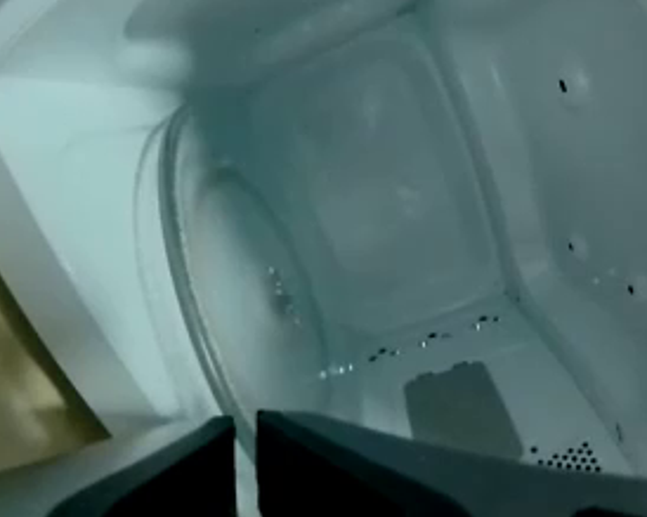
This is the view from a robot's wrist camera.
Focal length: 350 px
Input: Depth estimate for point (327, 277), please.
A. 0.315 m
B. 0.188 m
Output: A.
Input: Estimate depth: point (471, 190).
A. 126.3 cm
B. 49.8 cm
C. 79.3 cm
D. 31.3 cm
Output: D.
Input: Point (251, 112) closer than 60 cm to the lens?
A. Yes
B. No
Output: A.
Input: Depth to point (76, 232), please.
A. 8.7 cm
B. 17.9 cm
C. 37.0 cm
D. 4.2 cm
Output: A.
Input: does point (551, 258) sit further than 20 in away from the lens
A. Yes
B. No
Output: B.
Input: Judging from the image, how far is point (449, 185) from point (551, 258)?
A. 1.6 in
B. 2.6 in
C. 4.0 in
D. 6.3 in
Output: C.
